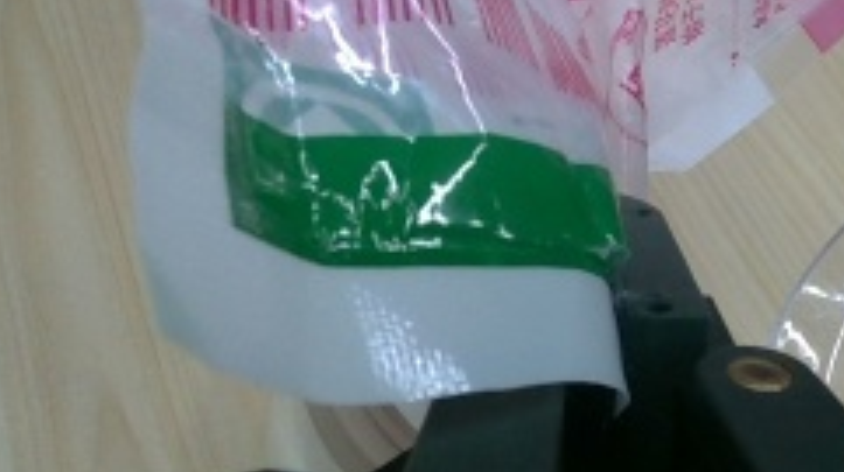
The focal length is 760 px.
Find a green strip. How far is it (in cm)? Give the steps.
Location: (372, 201)
Endpoints: (228, 179), (618, 224)
Size in pixels = sqrt((618 - 228)^2 + (224 - 179)^2) = 393 px
Actual size ≈ 4.3 cm
Depth = focal length * actual size / size in pixels = 760 * 4.3 / 393 = 8.3 cm
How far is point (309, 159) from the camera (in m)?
0.08
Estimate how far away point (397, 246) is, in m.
0.08
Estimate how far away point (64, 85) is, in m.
0.24
